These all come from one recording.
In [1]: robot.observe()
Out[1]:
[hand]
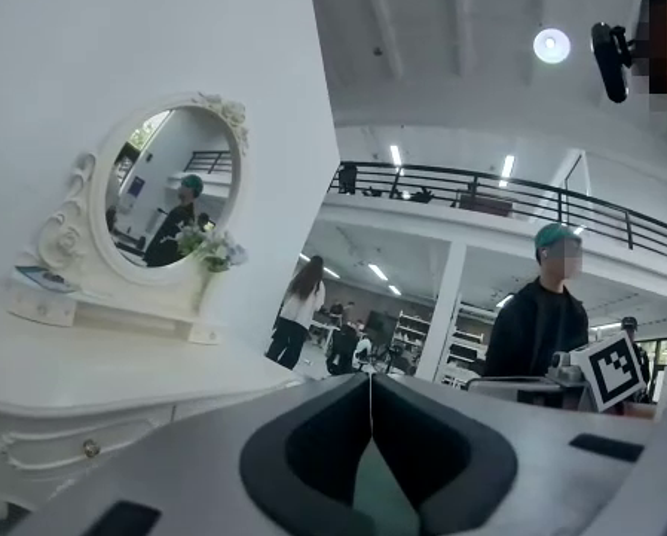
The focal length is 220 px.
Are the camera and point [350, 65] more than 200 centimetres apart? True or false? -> true
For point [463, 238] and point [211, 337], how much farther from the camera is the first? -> roughly 177 centimetres
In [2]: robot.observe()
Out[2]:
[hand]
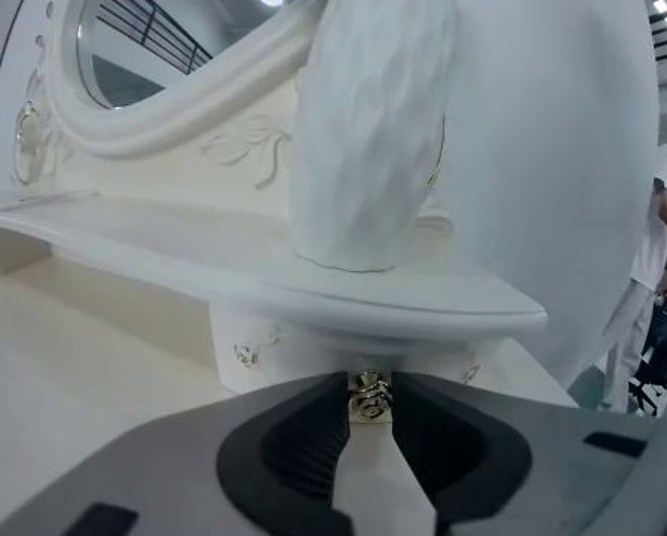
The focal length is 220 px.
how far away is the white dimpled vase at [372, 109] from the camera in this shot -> roughly 7 centimetres
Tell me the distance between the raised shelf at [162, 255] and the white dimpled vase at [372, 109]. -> roughly 11 centimetres
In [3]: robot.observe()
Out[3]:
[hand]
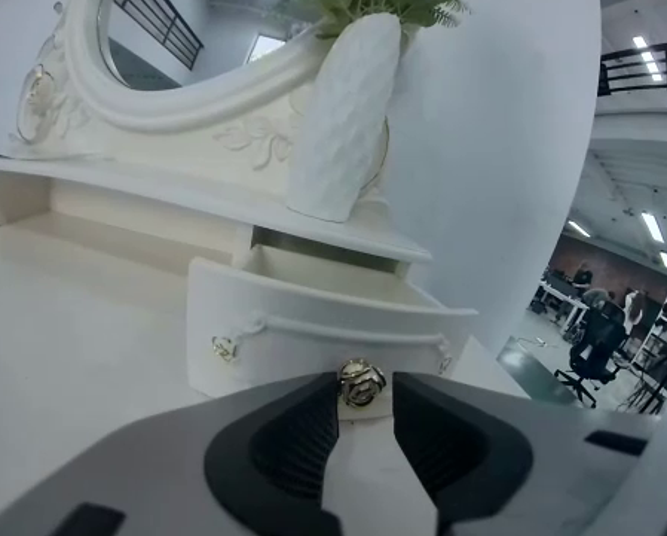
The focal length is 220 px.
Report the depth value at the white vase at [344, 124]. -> roughly 16 centimetres
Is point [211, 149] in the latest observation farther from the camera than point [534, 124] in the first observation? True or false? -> false
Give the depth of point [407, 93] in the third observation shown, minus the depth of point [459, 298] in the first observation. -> -226 centimetres
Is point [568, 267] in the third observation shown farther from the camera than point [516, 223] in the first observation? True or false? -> true
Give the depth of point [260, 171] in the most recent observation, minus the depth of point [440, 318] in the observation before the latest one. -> 18 centimetres
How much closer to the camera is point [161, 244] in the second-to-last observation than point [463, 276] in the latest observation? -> 30 centimetres
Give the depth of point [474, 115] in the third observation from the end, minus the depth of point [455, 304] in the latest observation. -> 288 centimetres
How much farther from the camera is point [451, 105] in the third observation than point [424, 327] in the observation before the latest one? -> 20 centimetres
